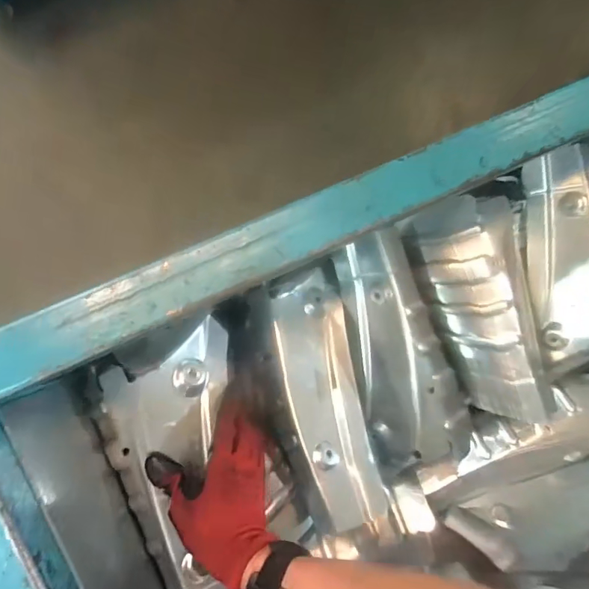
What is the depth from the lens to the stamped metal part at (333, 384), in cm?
55.5
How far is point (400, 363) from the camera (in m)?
0.55
